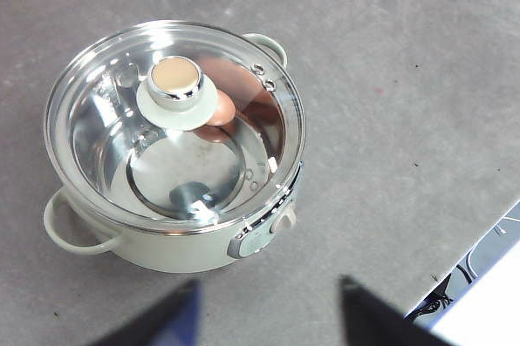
Lining up with the lid at column 174, row 128 — what's the left/right and up/down move for the gripper, in inches? Use signs: + is right and down. [-3.2, -0.7]
In the wrist view, how should the gripper be shifted to sit in line with the small brown-orange egg at column 224, row 112, in inches? Use signs: + is right and down. [-1.8, -0.8]
What forward distance along the gripper's pointing direction separates the fingertips from the lid at column 174, row 128, in inches? 8.9
Quick check: fingertips to the small brown-orange egg at column 224, row 112, along the approach axis, how far, in inches? 12.3
